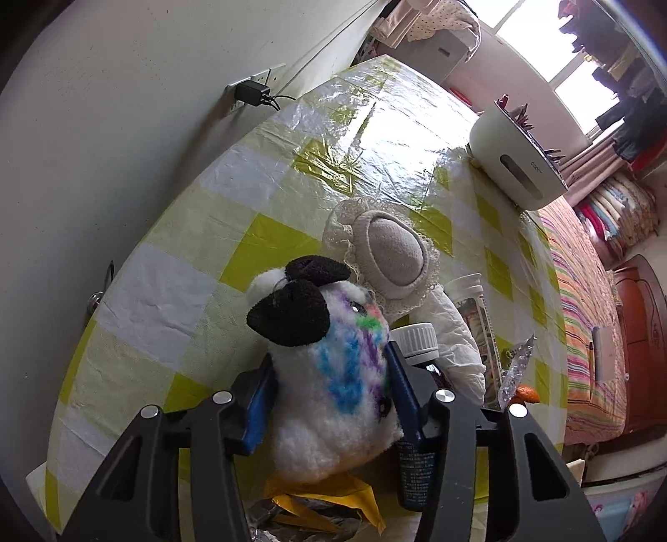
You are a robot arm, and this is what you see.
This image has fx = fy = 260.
Does the camera see point (283, 469) from a shorter distance than point (329, 207)? Return a boolean. -> True
Work out how far point (334, 451) is from point (161, 300). Use inches. Roughly is fine. -> 5 inches.
Please verify whether the lens is less than 10 inches from point (161, 300). Return a boolean. -> True
Between point (334, 451) and point (399, 89), what's closest to the camera? -> Point (334, 451).
